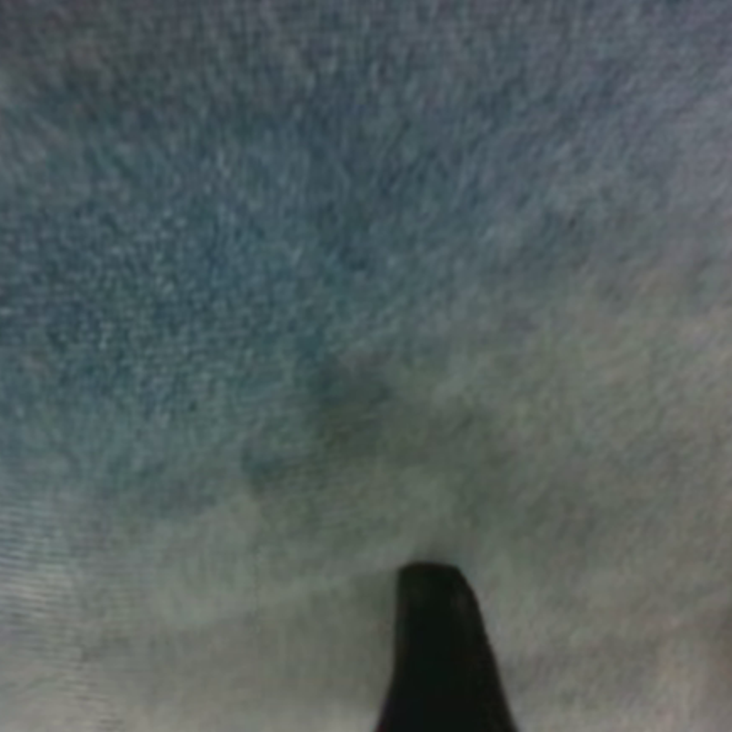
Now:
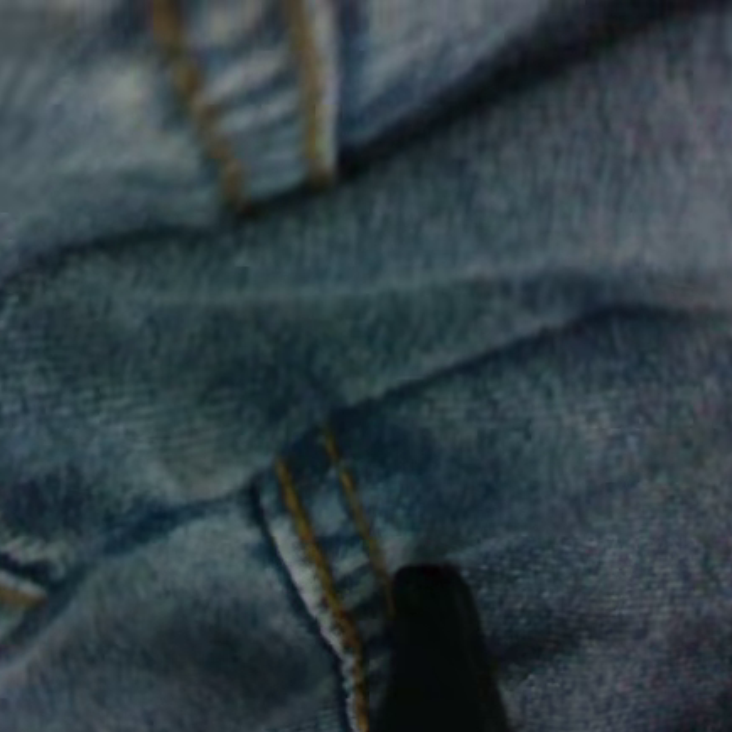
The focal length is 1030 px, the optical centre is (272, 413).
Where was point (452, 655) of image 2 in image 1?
on the gripper
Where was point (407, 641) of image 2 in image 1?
on the gripper
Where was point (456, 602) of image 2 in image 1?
on the gripper
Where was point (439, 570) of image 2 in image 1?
on the gripper
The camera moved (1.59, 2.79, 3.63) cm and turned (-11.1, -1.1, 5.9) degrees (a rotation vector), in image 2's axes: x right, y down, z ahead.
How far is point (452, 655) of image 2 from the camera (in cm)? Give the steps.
In image 1: it moves with the camera, so can't triangulate
Estimated depth ≈ 10.3 cm
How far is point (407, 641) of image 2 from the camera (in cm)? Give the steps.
In image 1: it moves with the camera, so can't triangulate
Estimated depth ≈ 10.8 cm
